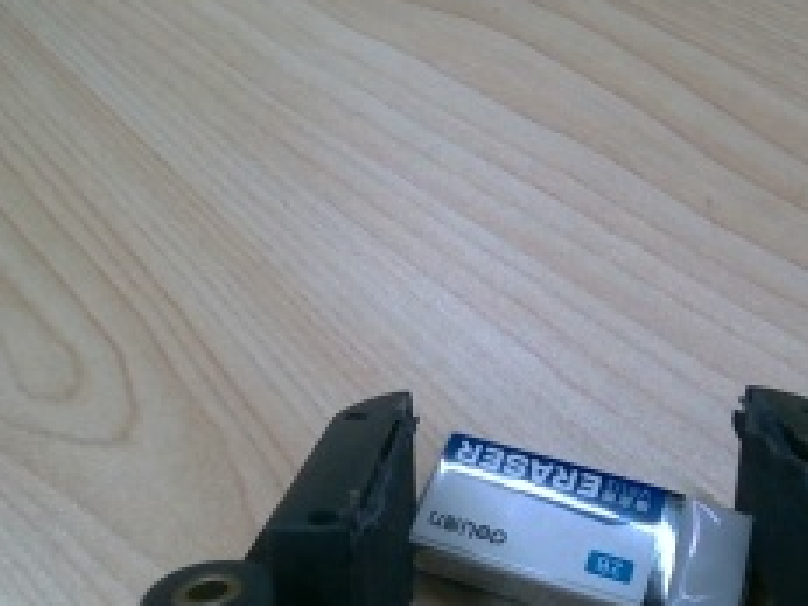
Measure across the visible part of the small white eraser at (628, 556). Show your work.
Real size ~ 3.7 cm
Edges: (425, 494), (746, 593)
Size in the image = sqrt((746 - 425)**2 + (593 - 494)**2) = 336 px
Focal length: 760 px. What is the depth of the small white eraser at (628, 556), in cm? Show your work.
Depth = focal length * real size / size in the image = 760 * 3.7 / 336 = 8.4 cm
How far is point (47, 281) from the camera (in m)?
0.14
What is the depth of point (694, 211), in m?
0.14
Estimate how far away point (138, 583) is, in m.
0.11
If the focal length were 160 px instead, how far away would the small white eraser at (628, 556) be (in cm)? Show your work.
Depth = focal length * real size / size in the image = 160 * 3.7 / 336 = 1.8 cm
